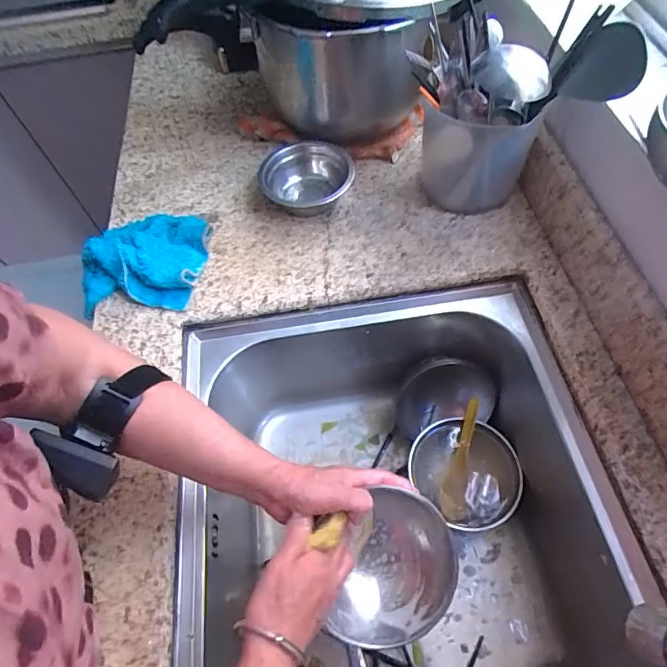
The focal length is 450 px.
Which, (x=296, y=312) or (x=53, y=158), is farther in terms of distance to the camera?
(x=53, y=158)

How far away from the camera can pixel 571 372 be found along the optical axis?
19.43 inches

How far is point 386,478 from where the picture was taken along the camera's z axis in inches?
17.25

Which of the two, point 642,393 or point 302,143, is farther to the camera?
point 302,143

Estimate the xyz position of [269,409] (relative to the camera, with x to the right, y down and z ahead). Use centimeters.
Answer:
(-9.9, 11.8, 69.2)

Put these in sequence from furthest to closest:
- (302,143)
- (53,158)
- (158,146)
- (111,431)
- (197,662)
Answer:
(53,158) > (158,146) > (302,143) > (197,662) > (111,431)

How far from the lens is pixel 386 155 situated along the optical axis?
68.7 cm

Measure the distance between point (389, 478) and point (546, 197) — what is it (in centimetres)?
40.6

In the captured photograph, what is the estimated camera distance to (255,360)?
0.591 metres

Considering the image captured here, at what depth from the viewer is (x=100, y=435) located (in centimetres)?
35.4

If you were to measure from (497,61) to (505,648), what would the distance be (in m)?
0.636

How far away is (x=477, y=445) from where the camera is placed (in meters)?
0.618

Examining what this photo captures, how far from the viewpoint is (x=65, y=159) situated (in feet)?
4.273

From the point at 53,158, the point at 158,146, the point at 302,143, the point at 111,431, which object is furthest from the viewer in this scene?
the point at 53,158

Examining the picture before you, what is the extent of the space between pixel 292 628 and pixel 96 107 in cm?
130.3

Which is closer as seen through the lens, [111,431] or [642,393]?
[111,431]

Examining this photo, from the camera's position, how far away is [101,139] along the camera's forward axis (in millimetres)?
1257

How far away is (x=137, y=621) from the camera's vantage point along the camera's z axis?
1.285 ft

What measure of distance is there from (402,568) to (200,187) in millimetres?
586

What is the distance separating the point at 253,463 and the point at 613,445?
0.356 metres

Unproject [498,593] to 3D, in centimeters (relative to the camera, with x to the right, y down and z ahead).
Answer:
(21.0, 33.2, 57.2)

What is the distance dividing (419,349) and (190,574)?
1.257ft

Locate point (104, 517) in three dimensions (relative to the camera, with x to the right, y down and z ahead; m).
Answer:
(-0.225, 0.181, 0.440)
